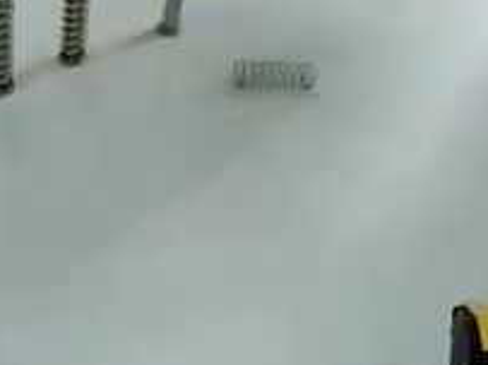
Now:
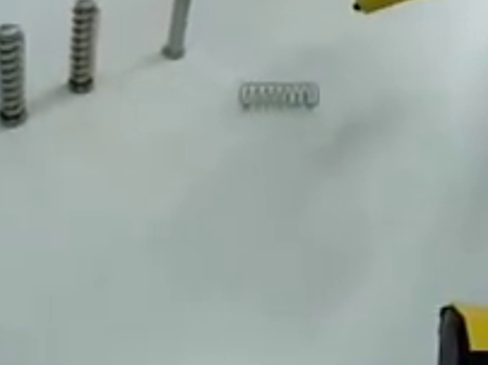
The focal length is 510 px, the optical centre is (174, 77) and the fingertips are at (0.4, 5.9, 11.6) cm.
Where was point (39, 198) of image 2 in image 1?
[24, 170]
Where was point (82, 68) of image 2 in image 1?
[74, 40]
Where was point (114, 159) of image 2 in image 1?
[102, 133]
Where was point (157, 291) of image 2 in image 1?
[142, 271]
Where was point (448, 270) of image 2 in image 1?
[449, 266]
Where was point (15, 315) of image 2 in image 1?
out of view
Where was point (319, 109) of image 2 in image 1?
[316, 91]
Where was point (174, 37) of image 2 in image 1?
[169, 13]
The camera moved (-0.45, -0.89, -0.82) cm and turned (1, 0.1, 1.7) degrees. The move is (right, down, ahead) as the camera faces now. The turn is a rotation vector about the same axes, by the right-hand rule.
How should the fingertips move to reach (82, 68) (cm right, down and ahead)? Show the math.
In image 1: (74, 40)
Lens distortion: small
Corrected for the turn = (74, 40) rotated by (-1, -0.1, -1.7) degrees = (72, 52)
Shift in y = 52 - 68 = -16 px
Pixels from centre = 52 - 77 = -25 px
Depth = (focal length * move down - pixels from centre * move ahead) / shift = (510 * (-0.89) - (-25) * (-0.82)) / (-16) = (-453.9 - 20.5) / (-16) = -474.4 / (-16) = 29.6 cm
Right of the camera = (x - centre x) * depth / focal length = (82 - 174) * 29.6 / 510 = -5.3 cm
Down from the camera = (y - centre y) * depth / focal length = (68 - 77) * 29.6 / 510 = -0.5 cm
From the fingertips = (right, down, depth) - fingertips = (-5.3, -0.5, 29.6) - (0.4, 5.9, 11.6) = (-5.7, -6.4, 18.0) cm
Would closing now pinch that exact spot? no
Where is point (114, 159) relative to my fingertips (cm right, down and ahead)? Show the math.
In image 1: (102, 133)
Lens distortion: small
Corrected for the turn = (102, 133) rotated by (-1, -0.1, -1.7) degrees = (103, 144)
Shift in y = 144 - 159 = -15 px
Pixels from centre = 144 - 77 = 67 px
Depth = (focal length * move down - pixels from centre * move ahead) / shift = (510 * (-0.89) - 67 * (-0.82)) / (-15) = (-453.9 - (-54.94)) / (-15) = -398.96 / (-15) = 26.6 cm
Right of the camera = (x - centre x) * depth / focal length = (114 - 174) * 26.6 / 510 = -3.1 cm
Down from the camera = (y - centre y) * depth / focal length = (159 - 77) * 26.6 / 510 = 4.3 cm
From the fingertips = (right, down, depth) - fingertips = (-3.1, 4.3, 26.6) - (0.4, 5.9, 11.6) = (-3.5, -1.6, 15.0) cm
Would closing now pinch that exact spot? no
